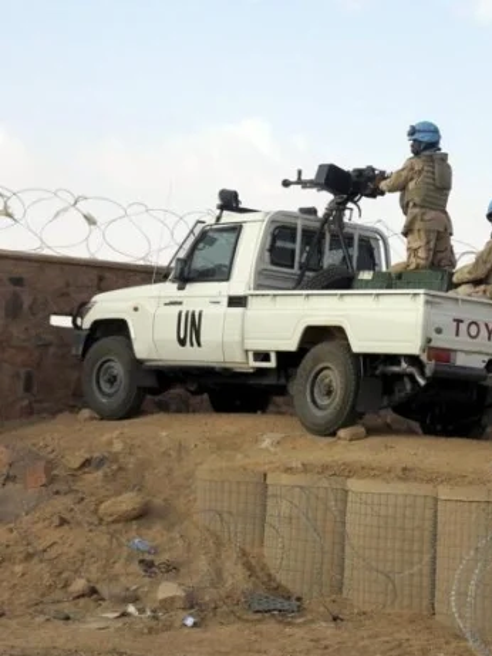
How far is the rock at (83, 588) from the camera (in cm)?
977.3
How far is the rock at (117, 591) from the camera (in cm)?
972.7
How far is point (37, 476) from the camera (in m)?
11.125
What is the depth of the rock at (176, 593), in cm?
954.7
